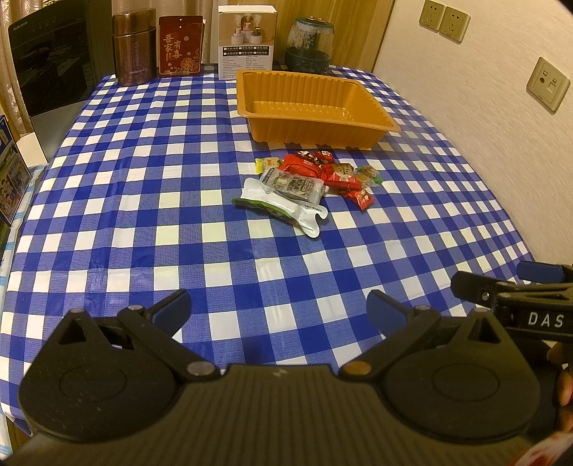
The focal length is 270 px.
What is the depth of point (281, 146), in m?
0.420
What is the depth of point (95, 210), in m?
0.288
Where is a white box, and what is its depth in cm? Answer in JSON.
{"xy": [247, 41], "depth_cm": 50.4}
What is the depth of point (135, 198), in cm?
31.2
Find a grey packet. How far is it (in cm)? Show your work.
Pixel: (294, 184)
Edges: (260, 177), (323, 193)
Size in pixels = √((323 - 260)² + (193 - 177)²) = 65 px
True size ≈ 8.6 cm
Distance = focal length × true size / size in pixels = 270 × 8.6 / 65 = 35.7 cm
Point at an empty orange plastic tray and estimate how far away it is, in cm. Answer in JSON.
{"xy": [315, 127], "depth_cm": 39.5}
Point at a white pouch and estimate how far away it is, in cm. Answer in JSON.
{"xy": [282, 208], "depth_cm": 31.3}
